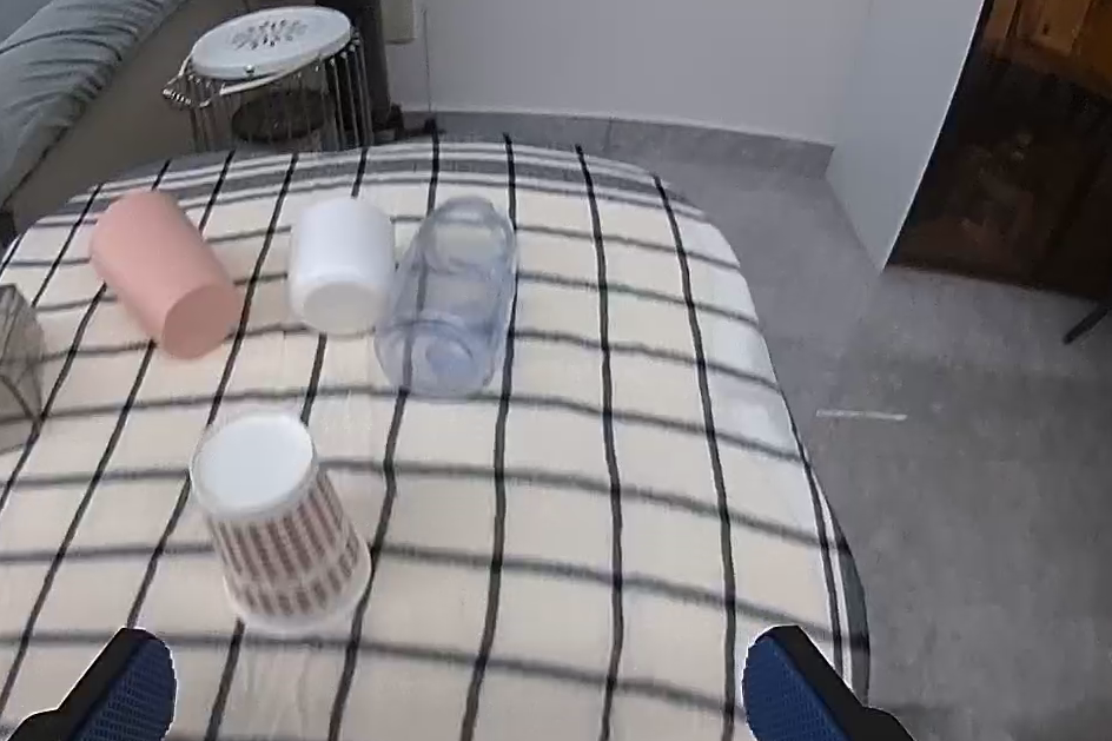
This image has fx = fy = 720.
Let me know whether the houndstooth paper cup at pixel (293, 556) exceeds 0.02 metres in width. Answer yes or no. yes
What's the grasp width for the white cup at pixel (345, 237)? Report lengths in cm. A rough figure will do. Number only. 6
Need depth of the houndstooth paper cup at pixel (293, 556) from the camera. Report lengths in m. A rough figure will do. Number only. 0.29
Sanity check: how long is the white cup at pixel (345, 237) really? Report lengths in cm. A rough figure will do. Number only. 9
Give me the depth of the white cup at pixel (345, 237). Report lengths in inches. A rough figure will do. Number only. 16
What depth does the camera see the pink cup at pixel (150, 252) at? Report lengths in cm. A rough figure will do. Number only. 41
